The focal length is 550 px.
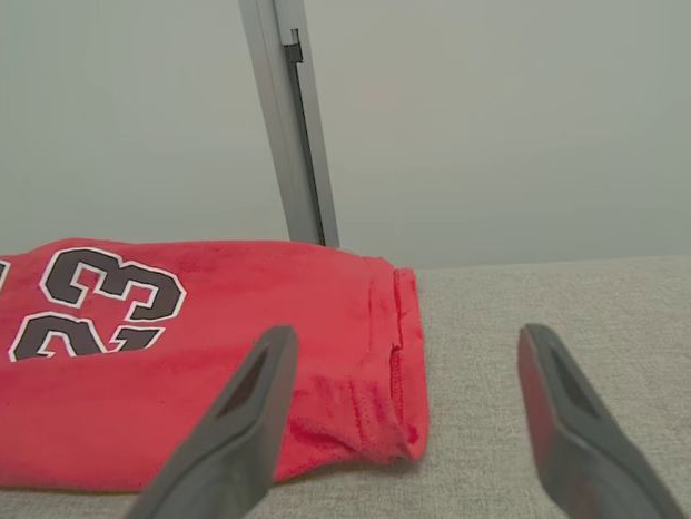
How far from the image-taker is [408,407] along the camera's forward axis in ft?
0.727

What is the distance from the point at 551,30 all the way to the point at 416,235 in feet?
0.885

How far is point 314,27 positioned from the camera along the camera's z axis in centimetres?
59.6

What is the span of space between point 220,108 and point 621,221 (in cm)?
48.8

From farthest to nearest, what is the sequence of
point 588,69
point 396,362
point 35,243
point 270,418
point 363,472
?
point 35,243
point 588,69
point 396,362
point 363,472
point 270,418

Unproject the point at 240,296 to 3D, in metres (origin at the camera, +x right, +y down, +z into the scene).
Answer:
(-0.067, 0.024, 0.357)

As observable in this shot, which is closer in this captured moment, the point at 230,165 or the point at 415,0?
the point at 415,0

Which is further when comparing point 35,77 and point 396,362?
point 35,77

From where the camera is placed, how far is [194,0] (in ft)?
1.986

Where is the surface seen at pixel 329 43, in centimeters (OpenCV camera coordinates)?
(-1.6, -23.0, 60.1)

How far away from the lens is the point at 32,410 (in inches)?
10.12

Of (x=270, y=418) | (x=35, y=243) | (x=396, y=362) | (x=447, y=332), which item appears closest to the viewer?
(x=270, y=418)

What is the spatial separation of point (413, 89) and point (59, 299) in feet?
1.376

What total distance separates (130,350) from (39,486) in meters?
0.083

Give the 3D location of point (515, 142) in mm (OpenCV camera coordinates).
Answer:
(192, -133, 612)

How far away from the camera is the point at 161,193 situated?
0.708 metres

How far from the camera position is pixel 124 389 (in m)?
0.266

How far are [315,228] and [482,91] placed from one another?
262 mm

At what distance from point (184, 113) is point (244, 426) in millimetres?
634

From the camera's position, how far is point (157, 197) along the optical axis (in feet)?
2.336

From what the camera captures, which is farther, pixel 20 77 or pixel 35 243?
pixel 35 243

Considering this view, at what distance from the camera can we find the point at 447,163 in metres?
0.635

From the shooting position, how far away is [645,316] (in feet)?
0.940
